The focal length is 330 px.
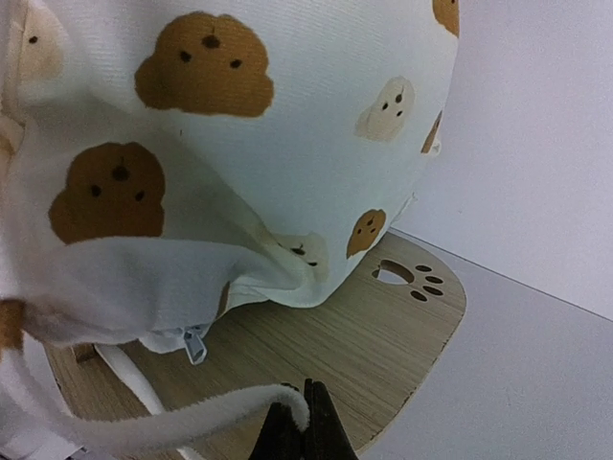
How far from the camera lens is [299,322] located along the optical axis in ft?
0.714

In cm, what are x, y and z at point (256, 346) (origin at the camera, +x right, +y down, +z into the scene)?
(-2.7, 7.0, 19.1)

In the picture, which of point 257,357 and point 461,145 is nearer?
point 257,357

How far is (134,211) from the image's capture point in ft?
0.295

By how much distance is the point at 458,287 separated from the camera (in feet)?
0.973

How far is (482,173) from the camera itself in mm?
472

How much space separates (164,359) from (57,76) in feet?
0.521

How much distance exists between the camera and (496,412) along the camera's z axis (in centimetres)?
33.9

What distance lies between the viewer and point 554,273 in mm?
449

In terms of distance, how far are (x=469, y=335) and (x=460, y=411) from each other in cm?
13.0

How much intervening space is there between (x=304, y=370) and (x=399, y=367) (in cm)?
6.1

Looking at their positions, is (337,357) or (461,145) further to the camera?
(461,145)

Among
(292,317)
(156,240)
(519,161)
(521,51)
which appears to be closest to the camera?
(156,240)

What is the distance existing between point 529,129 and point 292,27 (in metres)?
0.449

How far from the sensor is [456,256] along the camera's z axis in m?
0.589

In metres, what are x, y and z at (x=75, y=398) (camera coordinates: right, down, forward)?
(-0.119, 0.088, 0.130)

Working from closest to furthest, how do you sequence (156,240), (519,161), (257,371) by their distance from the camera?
(156,240), (257,371), (519,161)

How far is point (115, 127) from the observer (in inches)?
3.05

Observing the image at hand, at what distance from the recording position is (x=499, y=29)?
1.097 ft

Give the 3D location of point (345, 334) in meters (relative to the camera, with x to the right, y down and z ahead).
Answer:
(0.031, 0.070, 0.213)

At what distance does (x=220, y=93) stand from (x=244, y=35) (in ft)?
0.062

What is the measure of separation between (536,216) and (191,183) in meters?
0.529
